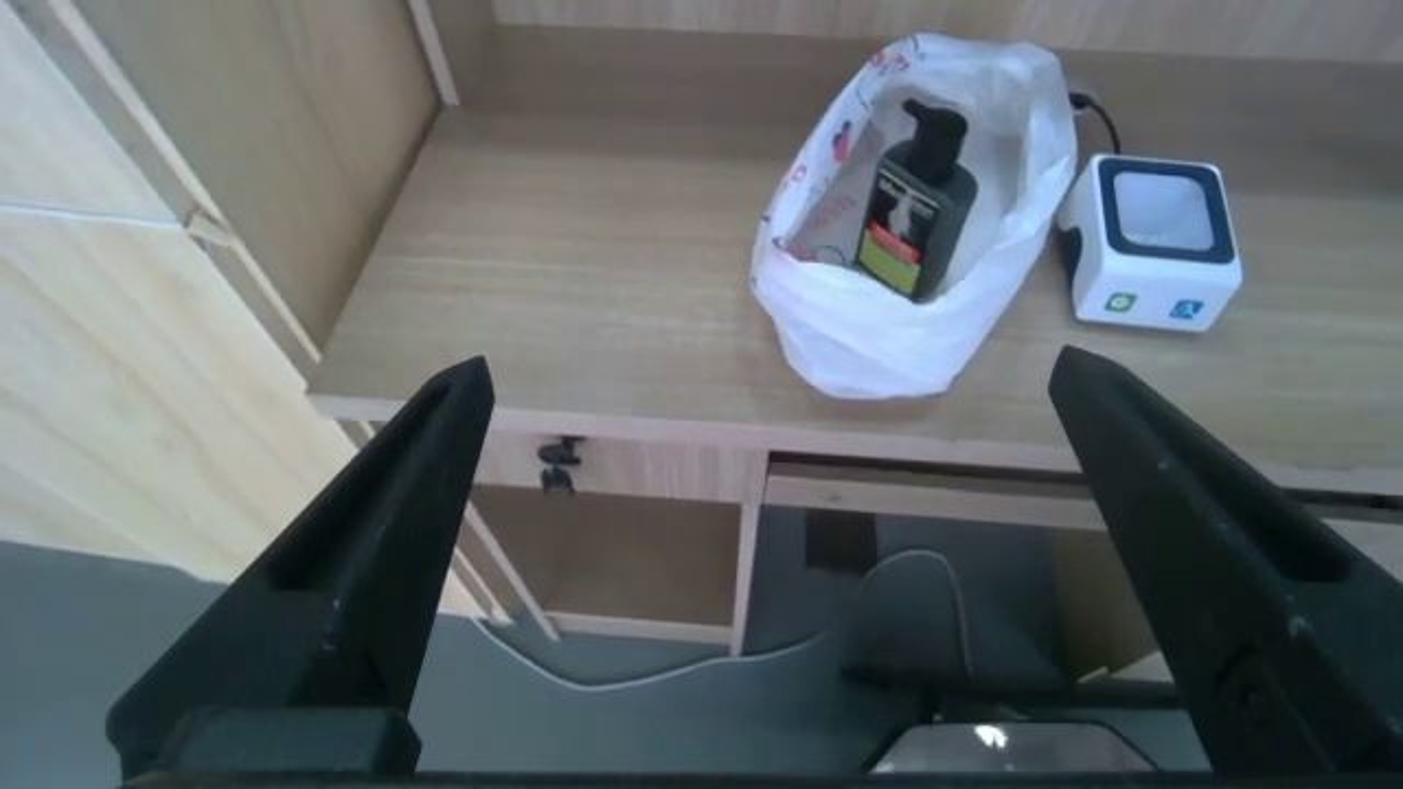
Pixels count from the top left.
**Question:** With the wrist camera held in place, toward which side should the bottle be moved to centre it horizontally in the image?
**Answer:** left

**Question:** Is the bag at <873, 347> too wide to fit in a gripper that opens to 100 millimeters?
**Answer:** Yes

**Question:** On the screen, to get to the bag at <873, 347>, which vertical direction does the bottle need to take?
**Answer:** down

